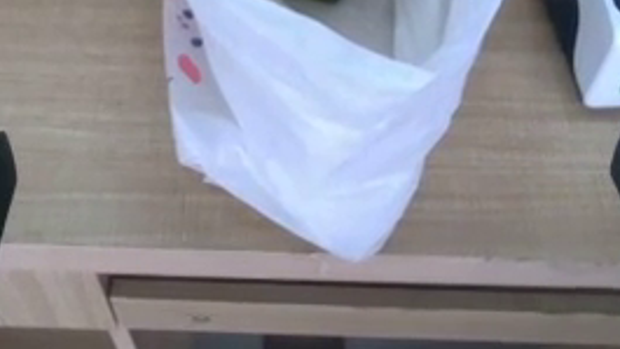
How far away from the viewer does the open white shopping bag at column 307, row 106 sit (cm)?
27.7
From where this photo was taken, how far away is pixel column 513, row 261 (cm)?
36.3
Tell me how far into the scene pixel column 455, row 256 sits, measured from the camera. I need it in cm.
36.0
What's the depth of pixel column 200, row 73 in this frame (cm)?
36.5
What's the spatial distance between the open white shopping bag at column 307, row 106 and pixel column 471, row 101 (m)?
0.163
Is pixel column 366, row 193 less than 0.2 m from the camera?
nope
